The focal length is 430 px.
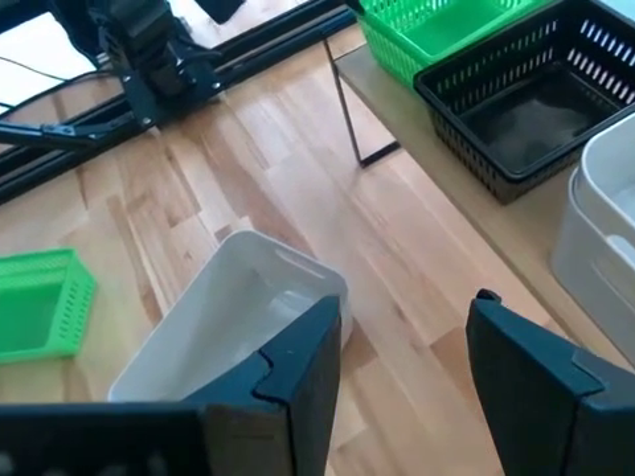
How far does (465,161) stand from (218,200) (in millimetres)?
332

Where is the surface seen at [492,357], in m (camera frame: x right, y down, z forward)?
(0.036, 0.025, 0.085)

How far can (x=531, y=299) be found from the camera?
15.98 inches

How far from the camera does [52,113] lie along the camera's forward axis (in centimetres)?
70.0

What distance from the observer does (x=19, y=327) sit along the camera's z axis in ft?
1.71

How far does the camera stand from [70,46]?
777 millimetres

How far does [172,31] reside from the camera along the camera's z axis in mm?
587

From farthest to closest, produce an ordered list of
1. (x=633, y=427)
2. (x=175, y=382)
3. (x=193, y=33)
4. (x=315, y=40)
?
1. (x=193, y=33)
2. (x=315, y=40)
3. (x=175, y=382)
4. (x=633, y=427)

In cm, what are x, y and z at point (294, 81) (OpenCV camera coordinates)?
(-3.1, -22.6, 63.0)

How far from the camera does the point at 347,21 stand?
0.67m

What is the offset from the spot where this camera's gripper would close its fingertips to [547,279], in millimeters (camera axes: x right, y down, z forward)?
(129, 9, 162)

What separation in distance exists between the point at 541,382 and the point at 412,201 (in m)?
0.43

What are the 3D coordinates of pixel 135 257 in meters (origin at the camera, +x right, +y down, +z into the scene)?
(-0.214, 0.023, 0.538)

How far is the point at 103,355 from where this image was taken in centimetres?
48.4

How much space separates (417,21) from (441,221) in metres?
0.21

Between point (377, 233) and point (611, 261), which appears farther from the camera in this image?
point (377, 233)

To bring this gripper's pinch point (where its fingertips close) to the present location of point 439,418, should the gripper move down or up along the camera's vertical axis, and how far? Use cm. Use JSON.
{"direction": "down", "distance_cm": 14.4}

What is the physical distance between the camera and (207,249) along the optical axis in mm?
521

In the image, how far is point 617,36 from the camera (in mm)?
292

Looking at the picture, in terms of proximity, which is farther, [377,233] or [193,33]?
[193,33]

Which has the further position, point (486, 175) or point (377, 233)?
point (377, 233)

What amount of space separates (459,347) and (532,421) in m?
0.35

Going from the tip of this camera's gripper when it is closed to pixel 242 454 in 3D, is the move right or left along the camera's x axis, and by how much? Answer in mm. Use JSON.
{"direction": "left", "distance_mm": 30}

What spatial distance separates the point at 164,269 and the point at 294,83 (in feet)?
1.03

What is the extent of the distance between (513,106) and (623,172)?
0.12 metres

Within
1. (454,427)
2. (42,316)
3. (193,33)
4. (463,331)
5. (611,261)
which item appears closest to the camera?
(611,261)

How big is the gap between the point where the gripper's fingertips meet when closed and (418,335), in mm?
327
